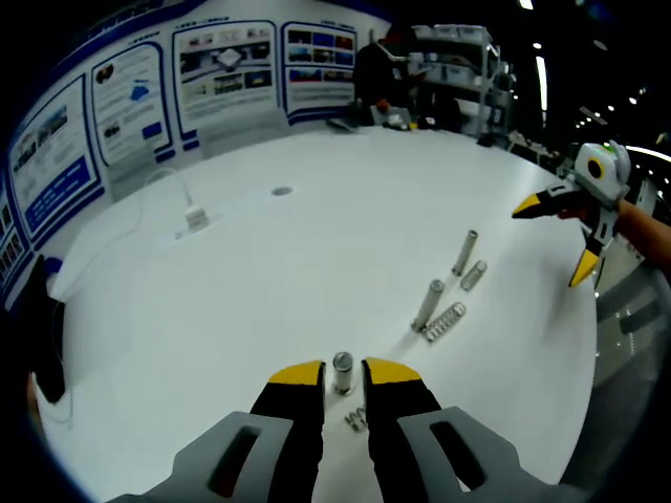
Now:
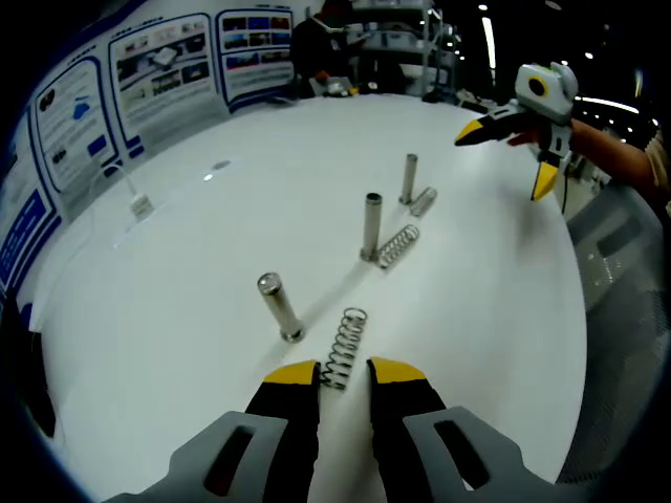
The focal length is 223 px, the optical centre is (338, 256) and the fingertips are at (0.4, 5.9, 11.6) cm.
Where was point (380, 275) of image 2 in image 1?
[425, 346]
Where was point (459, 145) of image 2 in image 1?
[515, 217]
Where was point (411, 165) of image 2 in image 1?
[470, 242]
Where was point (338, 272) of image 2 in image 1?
[388, 339]
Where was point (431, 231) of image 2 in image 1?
[477, 307]
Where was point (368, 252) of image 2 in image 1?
[419, 324]
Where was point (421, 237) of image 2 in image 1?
[467, 313]
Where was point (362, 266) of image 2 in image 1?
[411, 336]
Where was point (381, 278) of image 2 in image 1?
[426, 349]
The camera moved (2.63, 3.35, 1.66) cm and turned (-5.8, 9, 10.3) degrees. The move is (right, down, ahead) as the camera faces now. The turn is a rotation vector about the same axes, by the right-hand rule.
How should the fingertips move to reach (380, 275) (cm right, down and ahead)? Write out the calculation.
In image 1: (425, 346)
Lens distortion: too large to triangulate
Estimated depth ~ 17.3 cm
Right of the camera = (x - centre x) * depth / focal length = (380 - 338) * 17.3 / 223 = 3.3 cm
Down from the camera = (y - centre y) * depth / focal length = (275 - 256) * 17.3 / 223 = 1.5 cm
From the fingertips = (right, down, depth) - fingertips = (3.3, 1.5, 17.3) - (0.4, 5.9, 11.6) = (2.9, -4.4, 5.7) cm
Would the fingertips close on that exact spot? no
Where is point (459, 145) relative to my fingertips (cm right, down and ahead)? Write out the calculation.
In image 1: (515, 217)
Lens distortion: too large to triangulate
Estimated depth ~ 22.1 cm
Right of the camera ~ 15.0 cm
Down from the camera ~ -13.8 cm
From the fingertips = (right, down, depth) - fingertips = (15.0, -13.8, 22.1) - (0.4, 5.9, 11.6) = (14.6, -19.7, 10.5) cm
Would the fingertips close on that exact spot? no
